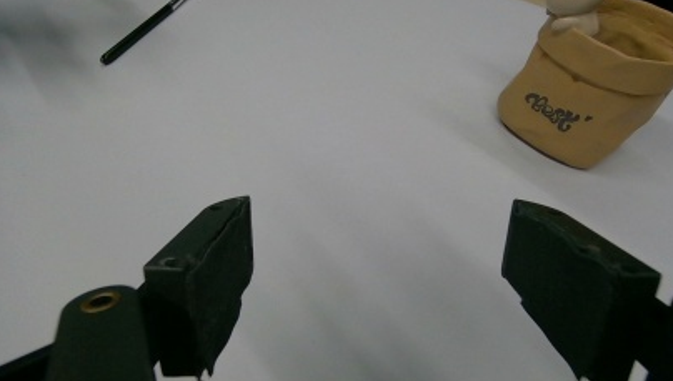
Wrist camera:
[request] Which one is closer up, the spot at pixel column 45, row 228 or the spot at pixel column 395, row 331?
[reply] The spot at pixel column 395, row 331
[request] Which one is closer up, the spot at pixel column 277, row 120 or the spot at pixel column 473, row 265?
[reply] The spot at pixel column 473, row 265
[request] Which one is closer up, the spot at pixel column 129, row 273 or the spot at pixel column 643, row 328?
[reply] The spot at pixel column 643, row 328
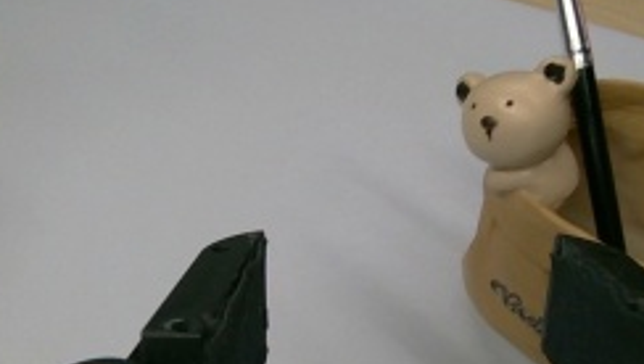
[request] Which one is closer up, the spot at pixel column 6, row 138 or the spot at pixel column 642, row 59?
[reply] The spot at pixel column 642, row 59
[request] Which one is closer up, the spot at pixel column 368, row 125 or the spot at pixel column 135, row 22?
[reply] The spot at pixel column 368, row 125
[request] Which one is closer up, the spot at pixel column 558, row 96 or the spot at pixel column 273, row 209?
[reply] The spot at pixel column 558, row 96
